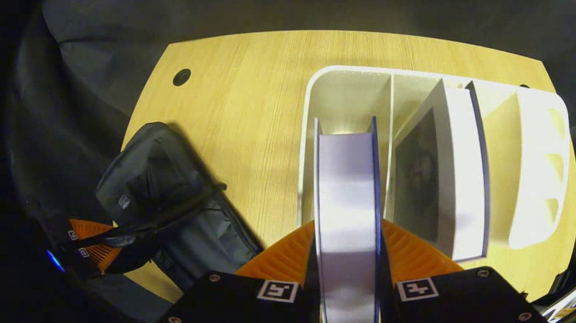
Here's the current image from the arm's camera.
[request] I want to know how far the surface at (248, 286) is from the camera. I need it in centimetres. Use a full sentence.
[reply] Judging by eye, the surface at (248, 286) is 7.7 cm from the camera.
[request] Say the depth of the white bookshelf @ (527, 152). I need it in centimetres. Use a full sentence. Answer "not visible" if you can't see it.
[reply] Judging by eye, the white bookshelf @ (527, 152) is 16.6 cm from the camera.
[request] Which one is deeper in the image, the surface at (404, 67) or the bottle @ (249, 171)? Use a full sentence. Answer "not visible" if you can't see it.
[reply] not visible
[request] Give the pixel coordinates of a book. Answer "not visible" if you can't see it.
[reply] (346, 223)
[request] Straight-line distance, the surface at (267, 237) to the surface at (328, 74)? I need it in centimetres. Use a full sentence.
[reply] The distance of the surface at (267, 237) from the surface at (328, 74) is about 31.4 cm.
